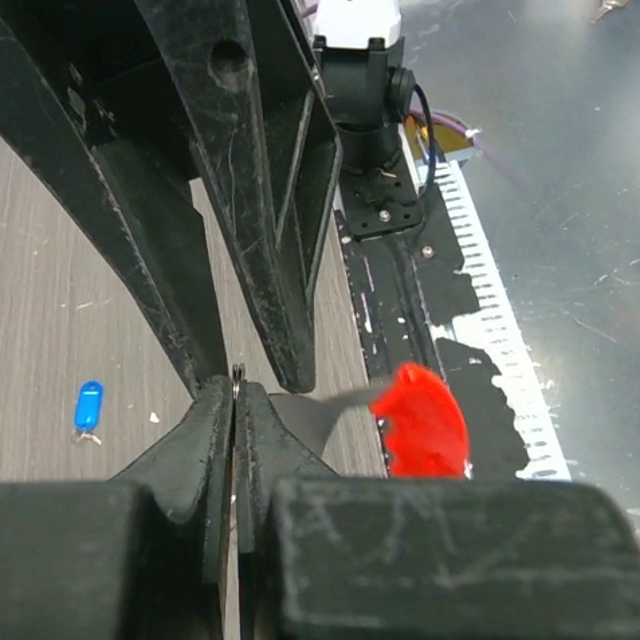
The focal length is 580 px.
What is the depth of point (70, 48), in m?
0.134
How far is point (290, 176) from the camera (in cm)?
15.1
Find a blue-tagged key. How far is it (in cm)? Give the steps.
Location: (89, 404)
Endpoints: (87, 439), (89, 381)
Apparent size = sqrt((89 - 87)^2 + (439 - 381)^2) = 58 px
Actual size ≈ 5.4 cm
Depth = focal length * actual size / apparent size = 580 * 5.4 / 58 = 54.0 cm
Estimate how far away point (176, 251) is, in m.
0.156
